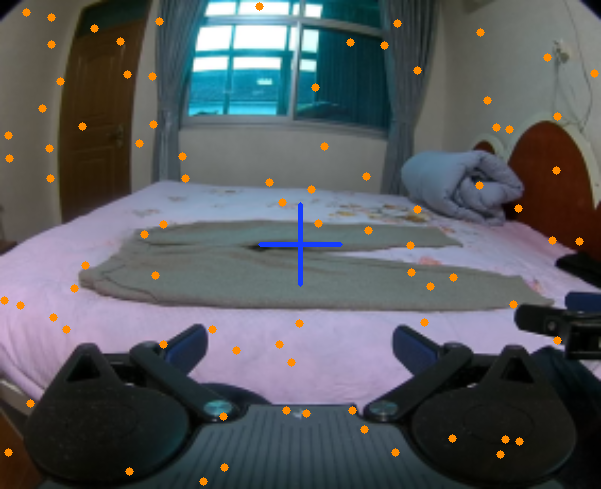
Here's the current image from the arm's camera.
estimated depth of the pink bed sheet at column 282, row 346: 30 cm.
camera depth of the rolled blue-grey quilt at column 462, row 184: 104 cm.
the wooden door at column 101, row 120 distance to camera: 156 cm.
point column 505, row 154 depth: 118 cm.
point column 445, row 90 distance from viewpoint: 173 cm.
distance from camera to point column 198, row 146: 179 cm.
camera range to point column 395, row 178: 189 cm.
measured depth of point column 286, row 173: 192 cm.
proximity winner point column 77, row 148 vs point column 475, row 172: Point column 475, row 172.
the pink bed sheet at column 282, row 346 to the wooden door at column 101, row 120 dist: 228 cm.
